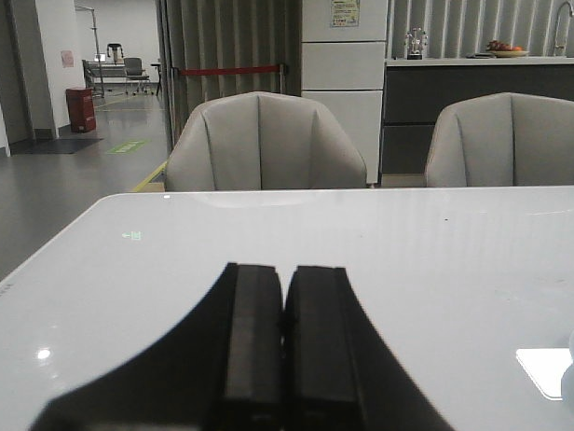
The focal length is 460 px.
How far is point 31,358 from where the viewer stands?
442 millimetres

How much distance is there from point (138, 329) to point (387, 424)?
17.83 inches

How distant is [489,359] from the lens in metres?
0.425

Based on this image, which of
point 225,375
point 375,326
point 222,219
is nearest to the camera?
point 225,375

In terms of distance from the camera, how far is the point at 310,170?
1205 millimetres

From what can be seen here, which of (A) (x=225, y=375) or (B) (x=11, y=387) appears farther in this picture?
(B) (x=11, y=387)

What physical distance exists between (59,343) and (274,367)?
453 mm

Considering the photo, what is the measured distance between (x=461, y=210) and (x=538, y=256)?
197 mm

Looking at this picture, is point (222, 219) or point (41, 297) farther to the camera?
point (222, 219)

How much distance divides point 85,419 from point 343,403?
38mm

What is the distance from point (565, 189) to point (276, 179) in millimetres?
666

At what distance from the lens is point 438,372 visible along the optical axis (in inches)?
16.09

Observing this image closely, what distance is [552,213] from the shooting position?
0.786 meters

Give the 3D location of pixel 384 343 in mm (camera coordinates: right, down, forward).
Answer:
(19, 25, 89)

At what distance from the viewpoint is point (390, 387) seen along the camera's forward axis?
0.255 ft

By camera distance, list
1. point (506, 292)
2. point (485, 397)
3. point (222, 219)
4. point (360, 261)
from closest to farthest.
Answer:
point (485, 397) < point (506, 292) < point (360, 261) < point (222, 219)

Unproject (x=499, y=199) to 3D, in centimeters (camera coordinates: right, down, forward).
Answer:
(40.0, -3.1, 86.3)

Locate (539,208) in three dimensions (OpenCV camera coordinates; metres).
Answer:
(0.442, -0.013, 0.808)

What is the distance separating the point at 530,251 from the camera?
2.106ft

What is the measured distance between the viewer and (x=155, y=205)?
34.03 inches

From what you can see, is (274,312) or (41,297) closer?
(274,312)

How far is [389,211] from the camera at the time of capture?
0.815m

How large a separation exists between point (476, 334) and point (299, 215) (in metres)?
0.394
